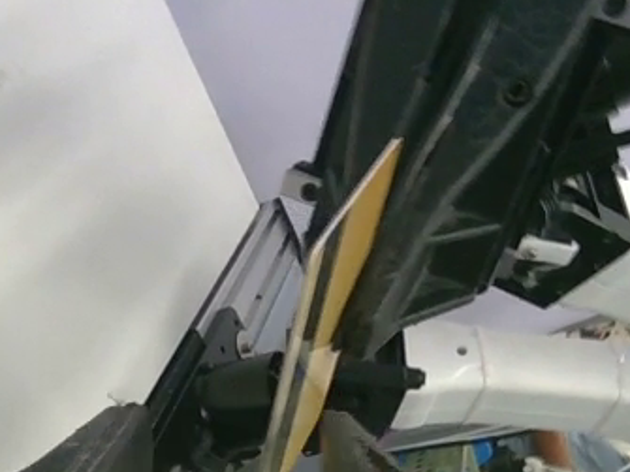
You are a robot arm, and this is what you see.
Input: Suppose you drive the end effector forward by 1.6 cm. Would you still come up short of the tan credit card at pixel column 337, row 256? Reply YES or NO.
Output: YES
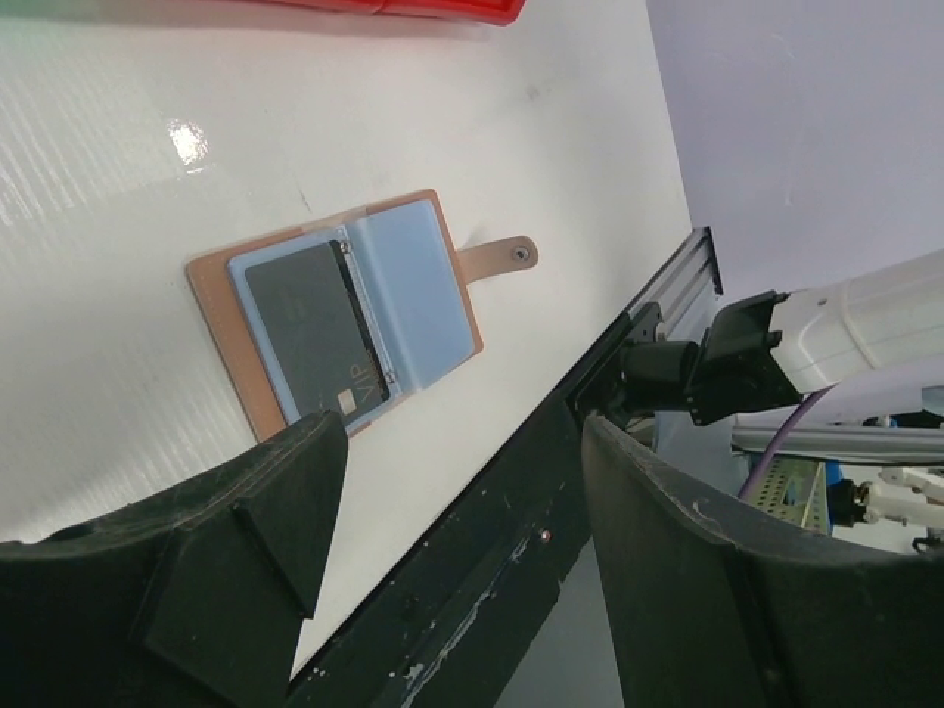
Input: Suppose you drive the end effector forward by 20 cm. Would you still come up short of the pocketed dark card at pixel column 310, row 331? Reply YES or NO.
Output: NO
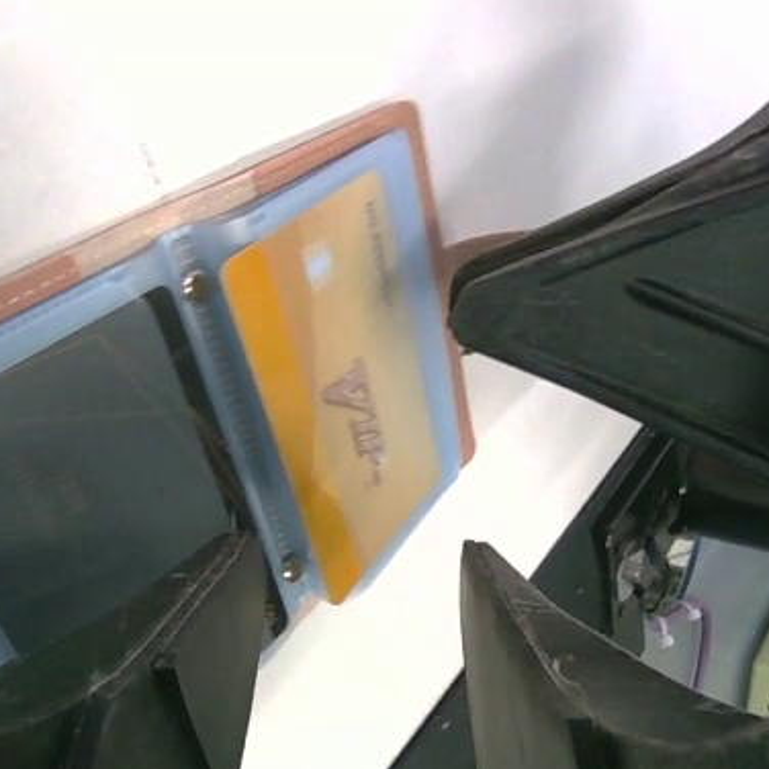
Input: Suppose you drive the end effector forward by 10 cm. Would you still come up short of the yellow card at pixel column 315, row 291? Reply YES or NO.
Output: NO
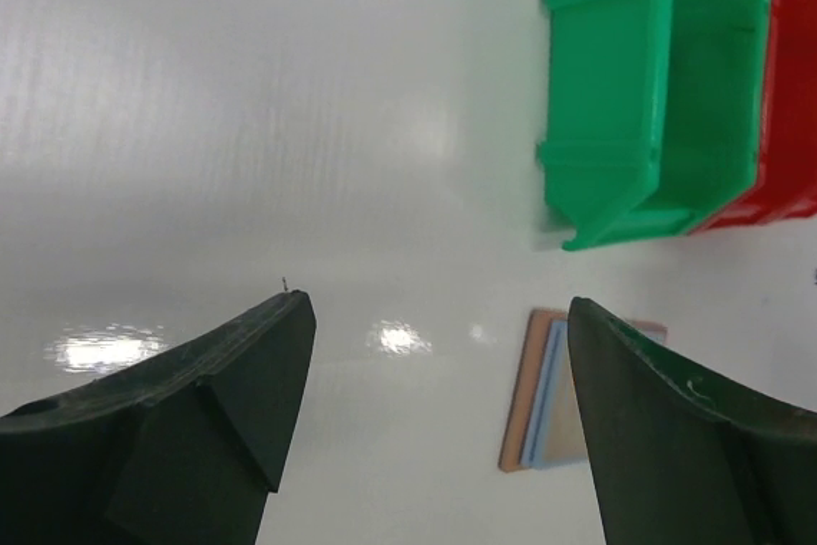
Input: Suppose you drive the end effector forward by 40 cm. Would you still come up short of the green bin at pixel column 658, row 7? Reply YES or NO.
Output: NO
